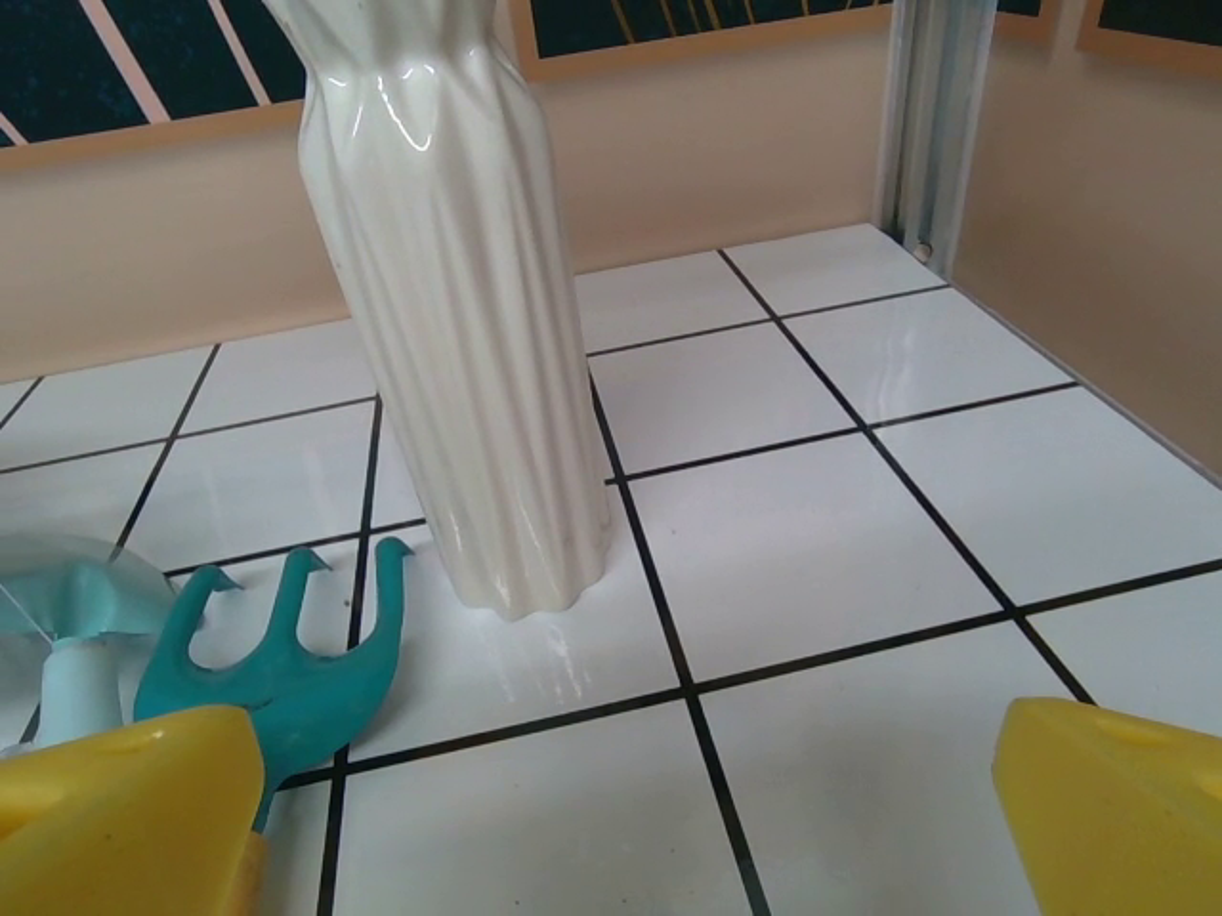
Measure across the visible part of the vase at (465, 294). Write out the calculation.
Actual size: about 5.5 cm
Edges: (354, 317), (571, 273)
Size in pixels = sqrt((571 - 354)^2 + (317 - 273)^2) = 221 px
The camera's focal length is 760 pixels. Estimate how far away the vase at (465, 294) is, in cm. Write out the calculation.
Distance = focal length * actual size / size in pixels = 760 * 5.5 / 221 = 18.9 cm
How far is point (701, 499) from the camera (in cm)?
27.9
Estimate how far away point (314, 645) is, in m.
0.244
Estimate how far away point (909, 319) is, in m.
0.365
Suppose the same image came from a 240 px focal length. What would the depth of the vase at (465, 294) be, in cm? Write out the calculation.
Distance = focal length * actual size / size in pixels = 240 * 5.5 / 221 = 6.0 cm
